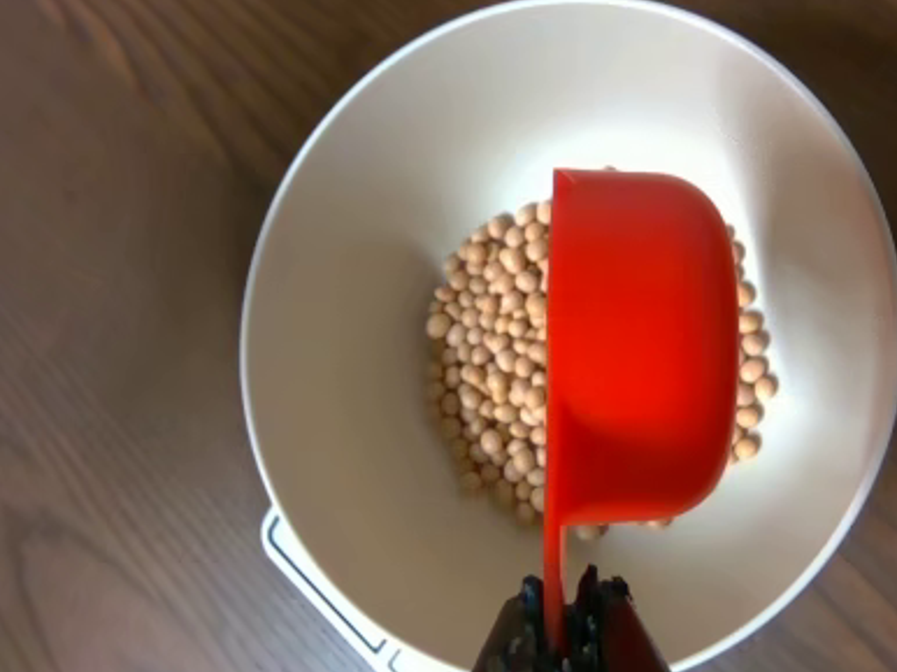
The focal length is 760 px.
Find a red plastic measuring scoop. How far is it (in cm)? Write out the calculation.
Location: (642, 301)
Endpoints: (546, 410), (732, 412)
Apparent span = √((732 - 546)² + (412 - 410)²) = 186 px
True span ≈ 2.4 cm
Depth = focal length × true span / apparent span = 760 × 2.4 / 186 = 9.8 cm
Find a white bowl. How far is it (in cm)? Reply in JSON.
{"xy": [582, 82], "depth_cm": 20.3}
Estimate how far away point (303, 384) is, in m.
0.217
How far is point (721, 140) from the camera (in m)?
0.199
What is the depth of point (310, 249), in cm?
21.4
